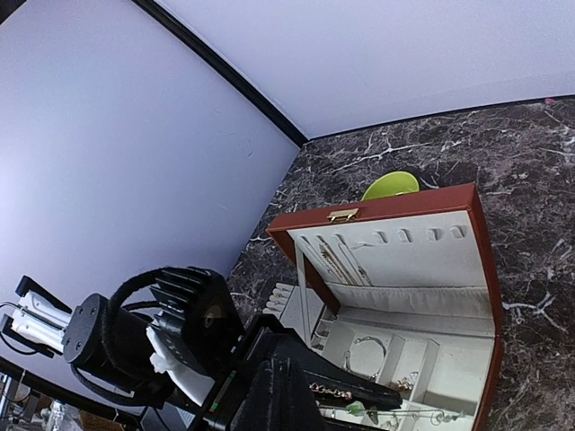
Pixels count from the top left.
**Question:** Range to point (187, 96)?
A. 42.1 centimetres
B. 145.6 centimetres
C. 270.7 centimetres
D. 78.3 centimetres
**Answer:** D. 78.3 centimetres

**Question:** does point (416, 52) sit closer to the lens than point (477, 259) does
A. No
B. Yes
**Answer:** A. No

**Question:** Point (402, 208) is how far from the camera?
A. 23.0 centimetres
B. 11.2 centimetres
**Answer:** A. 23.0 centimetres

**Question:** Point (174, 116) is further than point (46, 292) by how much?
A. 80.3 centimetres
B. 289.1 centimetres
C. 42.3 centimetres
D. 152.3 centimetres
**Answer:** C. 42.3 centimetres

**Question:** Straight-line distance, point (174, 116) to point (477, 259)?
A. 76.9 centimetres
B. 159.1 centimetres
**Answer:** A. 76.9 centimetres

**Question:** camera to point (142, 63) distance pls
A. 186.9 centimetres
B. 114.8 centimetres
C. 70.5 centimetres
**Answer:** C. 70.5 centimetres

